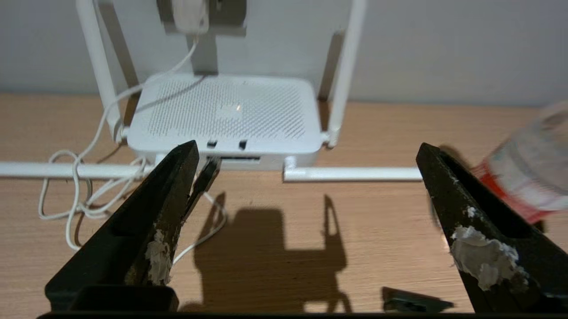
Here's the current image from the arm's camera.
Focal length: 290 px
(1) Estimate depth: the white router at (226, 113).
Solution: 380 mm
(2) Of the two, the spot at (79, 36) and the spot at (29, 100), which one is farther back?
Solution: the spot at (29, 100)
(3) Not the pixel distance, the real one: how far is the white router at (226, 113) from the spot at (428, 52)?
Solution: 305 mm
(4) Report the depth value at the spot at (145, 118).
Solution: 368 mm
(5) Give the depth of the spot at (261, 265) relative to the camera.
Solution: 288 mm
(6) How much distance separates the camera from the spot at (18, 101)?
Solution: 419 mm
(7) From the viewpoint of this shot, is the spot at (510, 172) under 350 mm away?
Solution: yep
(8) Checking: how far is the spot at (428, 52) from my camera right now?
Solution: 413 mm
